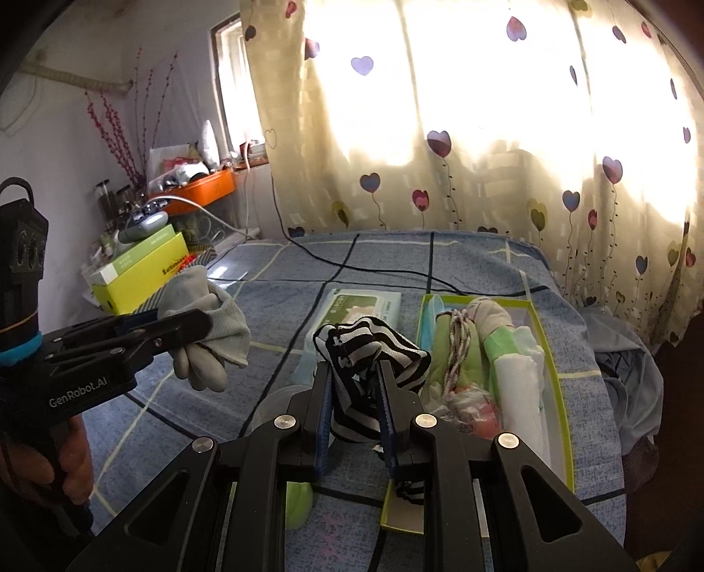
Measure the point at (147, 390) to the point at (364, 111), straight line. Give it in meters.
Straight-line distance, the point at (147, 390) to the point at (364, 111): 0.659 meters.
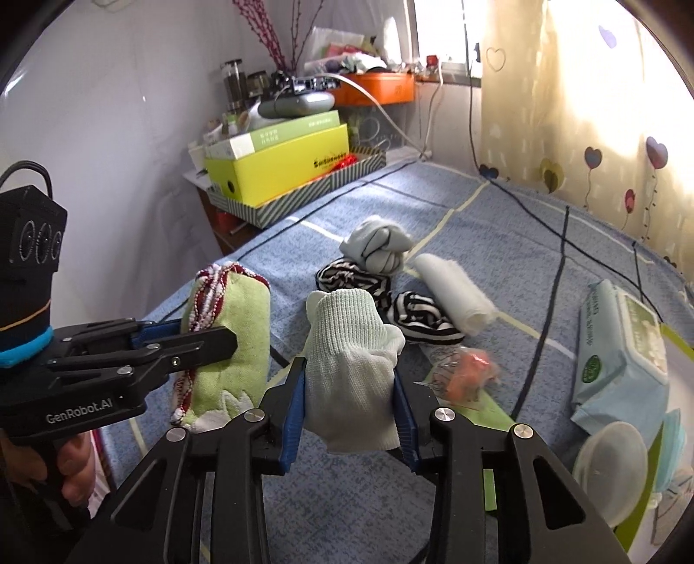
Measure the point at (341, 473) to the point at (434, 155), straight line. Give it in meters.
Straight-line distance, the point at (341, 473) to the point at (434, 155): 0.729 meters.
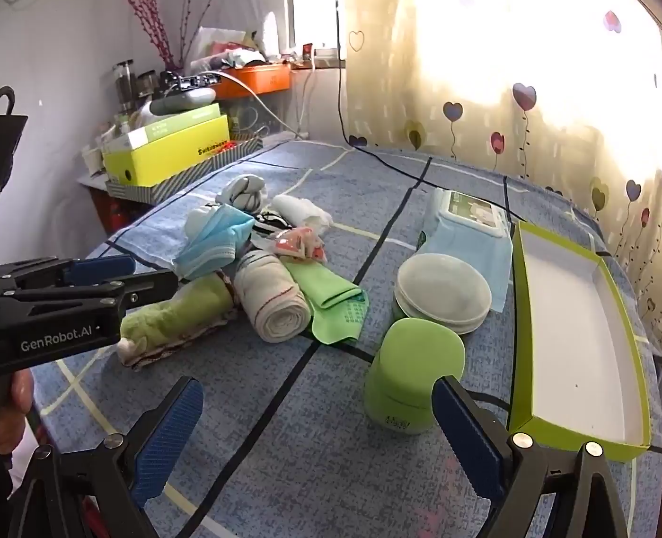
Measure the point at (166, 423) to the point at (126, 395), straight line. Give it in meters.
Straight-line distance, the point at (166, 423) to the point at (126, 395): 0.157 meters.
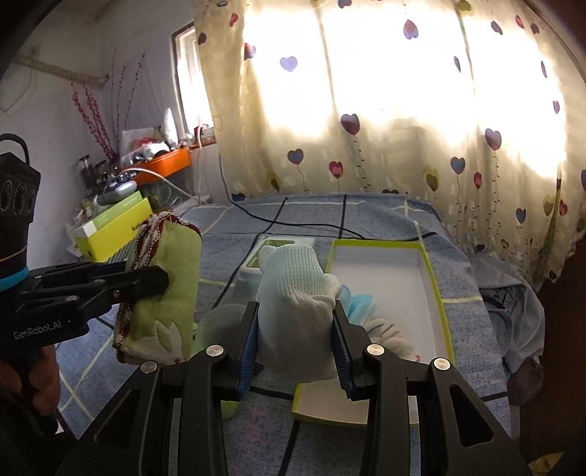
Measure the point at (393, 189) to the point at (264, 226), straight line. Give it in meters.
Straight-line distance, the point at (393, 189) to the point at (264, 226): 0.366 meters.
